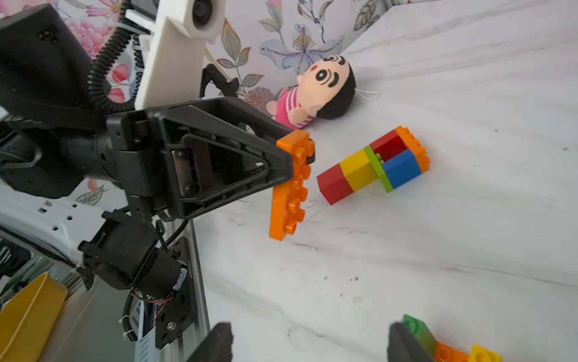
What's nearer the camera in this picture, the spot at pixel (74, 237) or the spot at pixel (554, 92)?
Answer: the spot at pixel (554, 92)
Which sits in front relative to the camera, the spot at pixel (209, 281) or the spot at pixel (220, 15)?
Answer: the spot at pixel (220, 15)
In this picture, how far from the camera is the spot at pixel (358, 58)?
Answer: approx. 65.0 cm
